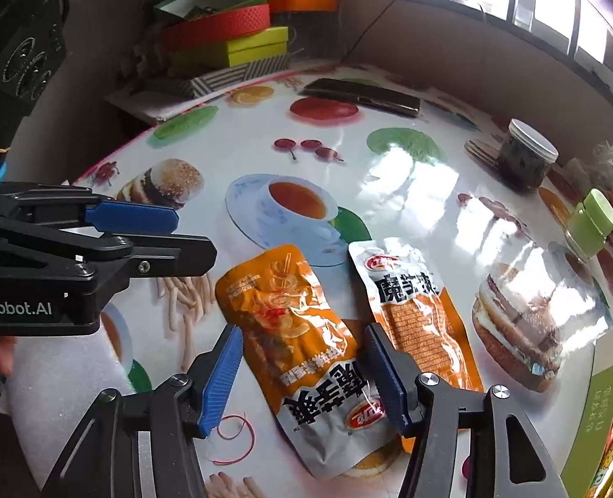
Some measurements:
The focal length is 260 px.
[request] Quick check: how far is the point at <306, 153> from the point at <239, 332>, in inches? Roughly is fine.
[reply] 7 in.
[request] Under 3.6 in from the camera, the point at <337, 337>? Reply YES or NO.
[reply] NO.
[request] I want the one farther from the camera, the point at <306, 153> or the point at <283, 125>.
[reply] The point at <283, 125>.
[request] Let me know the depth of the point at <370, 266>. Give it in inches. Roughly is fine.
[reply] 6 in.
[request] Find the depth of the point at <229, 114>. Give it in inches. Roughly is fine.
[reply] 11 in.
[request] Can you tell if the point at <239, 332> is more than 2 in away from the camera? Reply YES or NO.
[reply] YES.
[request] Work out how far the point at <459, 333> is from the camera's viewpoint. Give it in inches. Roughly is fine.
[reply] 5 in.
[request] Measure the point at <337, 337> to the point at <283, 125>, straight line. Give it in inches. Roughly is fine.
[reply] 9 in.
